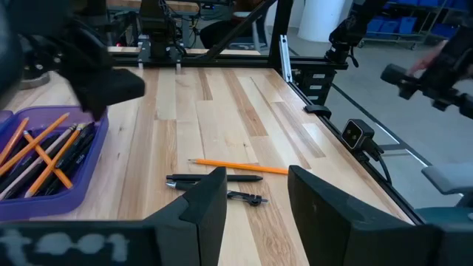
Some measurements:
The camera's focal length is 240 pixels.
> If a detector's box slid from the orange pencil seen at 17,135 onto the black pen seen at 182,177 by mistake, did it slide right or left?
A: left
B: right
B
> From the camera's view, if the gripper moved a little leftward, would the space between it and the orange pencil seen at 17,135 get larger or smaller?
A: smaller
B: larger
A
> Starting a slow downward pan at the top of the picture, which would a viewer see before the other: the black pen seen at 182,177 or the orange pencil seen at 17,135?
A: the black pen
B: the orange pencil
B
